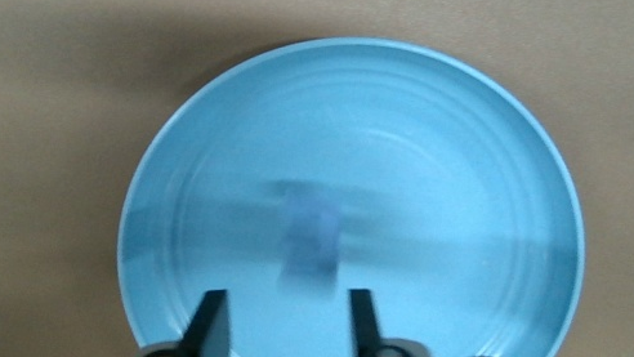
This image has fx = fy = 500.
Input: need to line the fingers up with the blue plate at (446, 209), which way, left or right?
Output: right
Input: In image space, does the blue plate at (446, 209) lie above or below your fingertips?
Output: above
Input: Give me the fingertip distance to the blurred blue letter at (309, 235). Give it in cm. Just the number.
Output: 6.5
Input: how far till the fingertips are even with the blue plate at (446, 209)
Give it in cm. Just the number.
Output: 6.3
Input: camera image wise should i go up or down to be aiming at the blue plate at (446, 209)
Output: up
